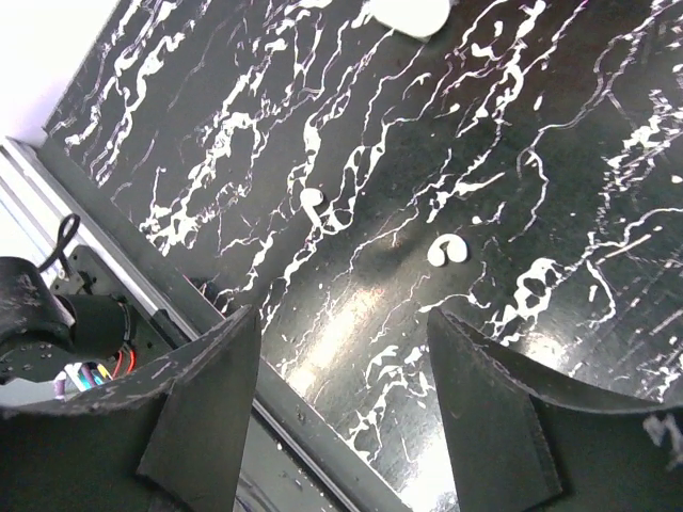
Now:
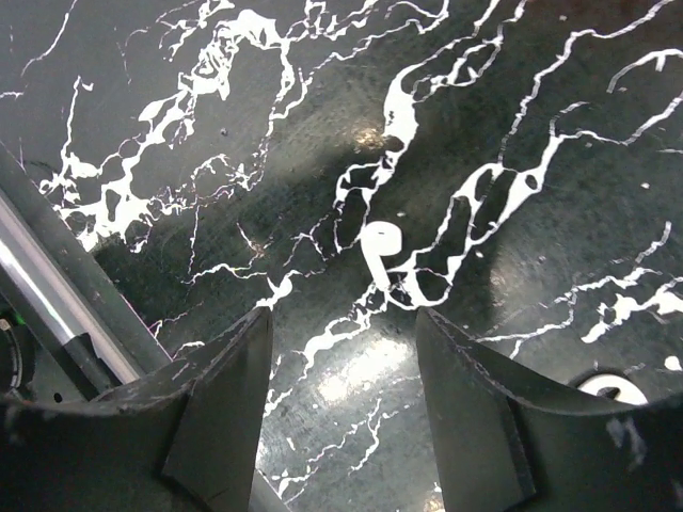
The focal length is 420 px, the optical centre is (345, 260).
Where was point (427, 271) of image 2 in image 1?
[339, 210]
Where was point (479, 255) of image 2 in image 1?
[363, 193]
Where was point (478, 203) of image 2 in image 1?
[357, 167]
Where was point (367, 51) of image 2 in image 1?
[292, 115]
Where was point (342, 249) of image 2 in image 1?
[295, 212]
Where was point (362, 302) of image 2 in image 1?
[309, 237]
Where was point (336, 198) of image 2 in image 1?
[288, 187]
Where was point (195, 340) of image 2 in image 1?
[225, 289]
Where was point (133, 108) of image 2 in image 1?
[185, 173]
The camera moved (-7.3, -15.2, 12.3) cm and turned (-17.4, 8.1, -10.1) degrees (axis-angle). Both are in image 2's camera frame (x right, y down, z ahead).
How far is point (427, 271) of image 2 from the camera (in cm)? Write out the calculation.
Same point in image 1: (339, 210)
Lens distortion: small
With the camera's turn undone = (339, 210) rotated by (17.4, -8.1, 10.1) degrees = (298, 65)
Parallax in y = 65 − 271 = -206 px
Pixels from centre = 65 − 260 = -195 px
Depth = (focal length × move down − pixels from centre × move ahead) / parallax = (420 × (-15.2) − (-195) × 12.3) / (-206) = (-6384 − (-2398.5)) / (-206) = -3985.5 / (-206) = 19.3 cm
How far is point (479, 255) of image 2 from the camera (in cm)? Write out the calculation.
Same point in image 1: (363, 193)
Lens distortion: small
With the camera's turn undone = (363, 193) rotated by (17.4, -8.1, 10.1) degrees = (327, 50)
Parallax in y = 50 − 255 = -205 px
Pixels from centre = 50 − 260 = -210 px
Depth = (focal length × move down − pixels from centre × move ahead) / parallax = (420 × (-15.2) − (-210) × 12.3) / (-205) = (-6384 − (-2583)) / (-205) = -3801 / (-205) = 18.5 cm
